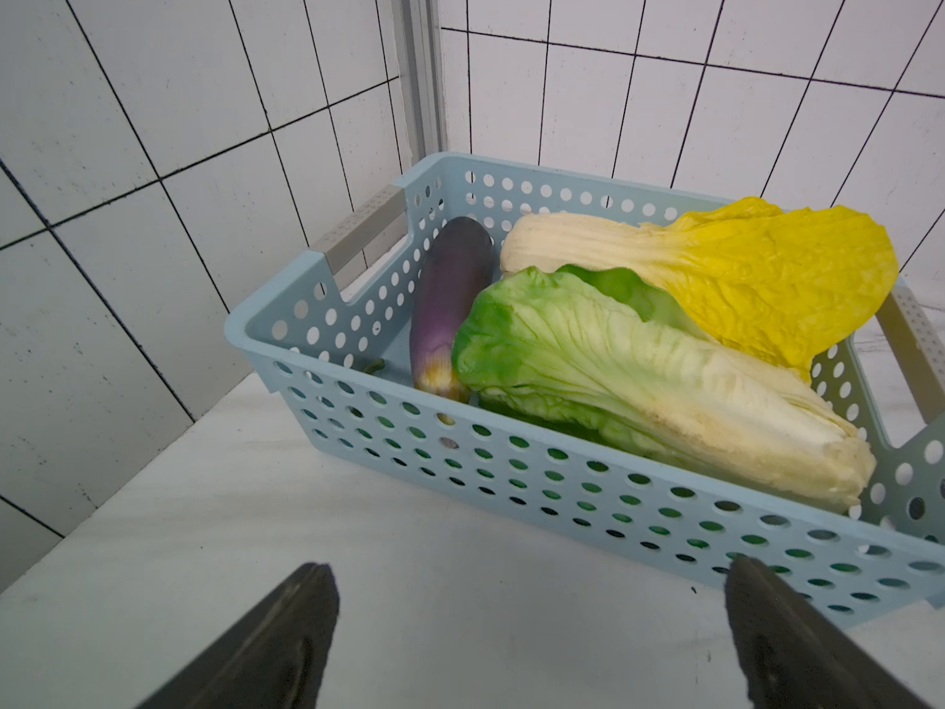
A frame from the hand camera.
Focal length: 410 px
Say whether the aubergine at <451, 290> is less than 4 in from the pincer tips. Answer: nope
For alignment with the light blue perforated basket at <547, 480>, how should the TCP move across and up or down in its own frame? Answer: right: 0.5 in and down: 1.1 in
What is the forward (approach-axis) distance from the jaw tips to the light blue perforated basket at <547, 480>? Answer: 2.2 in
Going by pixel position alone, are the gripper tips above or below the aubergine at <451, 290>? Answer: below
